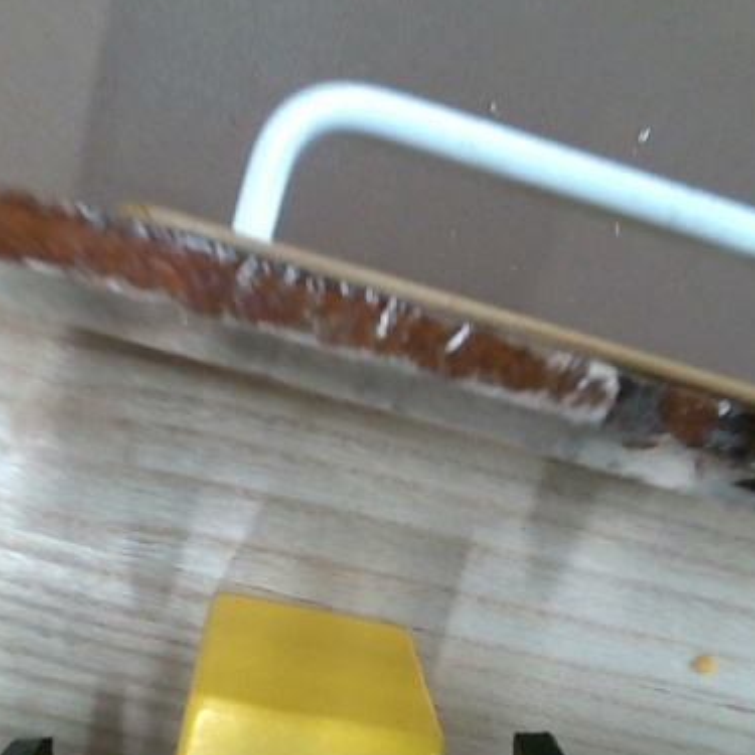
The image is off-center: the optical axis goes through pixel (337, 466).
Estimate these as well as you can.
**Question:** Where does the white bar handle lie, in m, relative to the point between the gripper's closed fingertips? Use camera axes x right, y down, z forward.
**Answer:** 0.011, -0.123, -0.028

